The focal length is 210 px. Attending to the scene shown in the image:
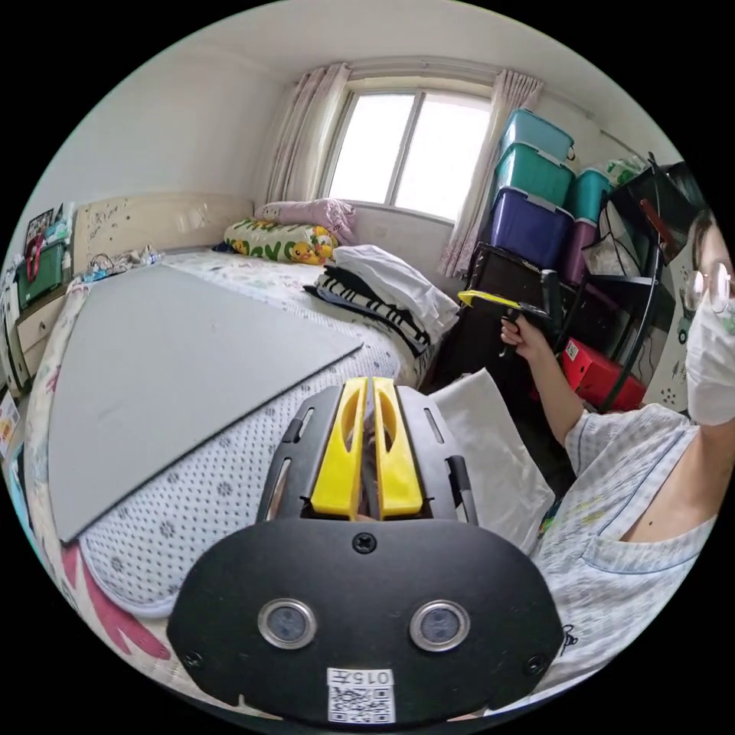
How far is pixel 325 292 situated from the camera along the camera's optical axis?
28.60 inches

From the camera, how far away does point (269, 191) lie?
198.4 centimetres

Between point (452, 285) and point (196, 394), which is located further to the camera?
point (452, 285)

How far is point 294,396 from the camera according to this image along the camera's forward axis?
0.266 meters

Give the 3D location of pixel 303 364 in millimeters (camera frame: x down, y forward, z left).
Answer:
(-13, 316, 100)

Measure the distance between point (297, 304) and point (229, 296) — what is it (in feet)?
0.704

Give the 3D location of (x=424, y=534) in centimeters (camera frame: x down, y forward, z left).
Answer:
(4.4, 4.8, -1.5)

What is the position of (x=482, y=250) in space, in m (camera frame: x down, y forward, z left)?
(-0.751, 1.080, -0.691)

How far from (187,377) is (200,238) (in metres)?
2.936

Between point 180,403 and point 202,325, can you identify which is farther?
point 202,325

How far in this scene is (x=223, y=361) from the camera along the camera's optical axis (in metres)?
0.276

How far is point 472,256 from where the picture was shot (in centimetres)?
147.5

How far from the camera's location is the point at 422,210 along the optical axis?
1863 mm

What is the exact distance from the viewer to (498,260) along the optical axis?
1.076m

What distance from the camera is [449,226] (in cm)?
168.4

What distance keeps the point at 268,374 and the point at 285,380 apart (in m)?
0.028

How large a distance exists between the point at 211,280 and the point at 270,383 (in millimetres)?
831

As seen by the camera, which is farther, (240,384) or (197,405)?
(240,384)

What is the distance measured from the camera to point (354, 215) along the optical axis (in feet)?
6.058

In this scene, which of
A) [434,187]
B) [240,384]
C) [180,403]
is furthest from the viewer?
[434,187]

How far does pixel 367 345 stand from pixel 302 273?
3.106 feet

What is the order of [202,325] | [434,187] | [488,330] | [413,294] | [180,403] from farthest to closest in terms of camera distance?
[434,187]
[488,330]
[413,294]
[202,325]
[180,403]

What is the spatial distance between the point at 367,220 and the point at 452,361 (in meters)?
1.714
